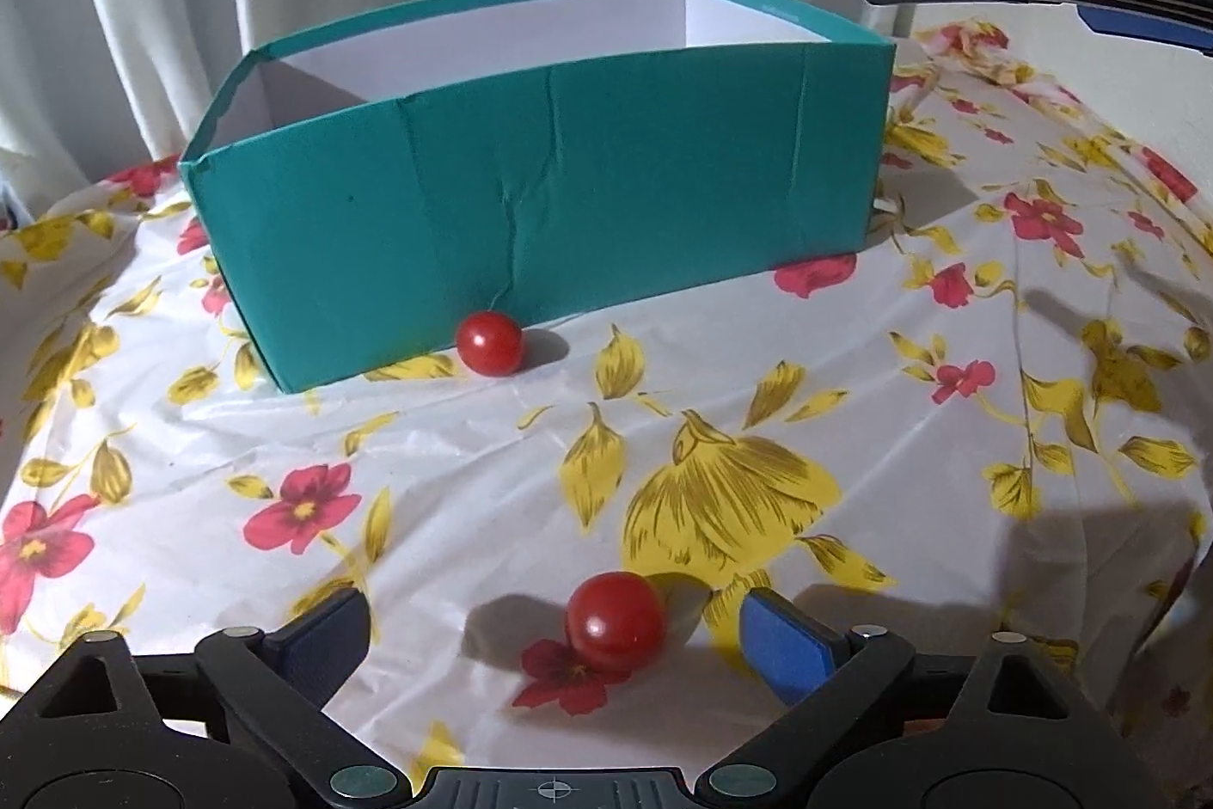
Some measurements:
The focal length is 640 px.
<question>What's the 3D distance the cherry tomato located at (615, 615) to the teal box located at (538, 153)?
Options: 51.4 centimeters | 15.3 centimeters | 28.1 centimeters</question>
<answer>15.3 centimeters</answer>
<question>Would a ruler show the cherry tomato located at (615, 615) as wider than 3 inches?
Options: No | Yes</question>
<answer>No</answer>
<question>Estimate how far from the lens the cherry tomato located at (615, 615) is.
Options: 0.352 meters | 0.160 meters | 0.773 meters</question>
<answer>0.160 meters</answer>
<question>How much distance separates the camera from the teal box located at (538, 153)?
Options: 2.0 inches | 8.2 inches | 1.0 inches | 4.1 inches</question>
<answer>8.2 inches</answer>
